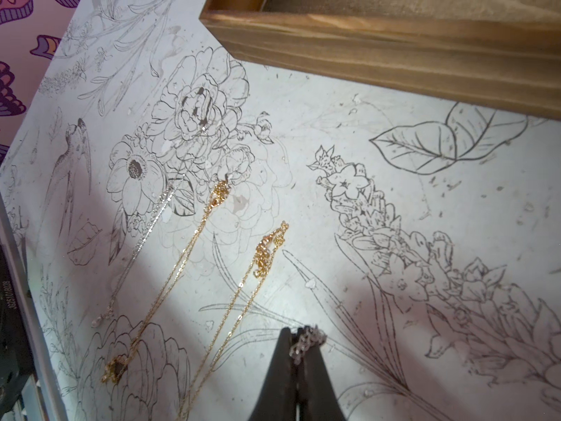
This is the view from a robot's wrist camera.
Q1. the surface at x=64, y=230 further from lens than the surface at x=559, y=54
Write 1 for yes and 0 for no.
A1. 1

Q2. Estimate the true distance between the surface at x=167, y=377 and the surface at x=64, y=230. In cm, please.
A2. 20.8

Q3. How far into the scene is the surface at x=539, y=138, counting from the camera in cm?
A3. 9.1

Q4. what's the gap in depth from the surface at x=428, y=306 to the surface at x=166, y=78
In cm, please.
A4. 12.8

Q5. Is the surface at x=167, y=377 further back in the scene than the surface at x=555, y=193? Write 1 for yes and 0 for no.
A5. 1

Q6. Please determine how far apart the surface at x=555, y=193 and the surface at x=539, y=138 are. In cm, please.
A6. 2.3

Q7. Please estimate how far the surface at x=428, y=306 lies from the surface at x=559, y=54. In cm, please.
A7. 9.4

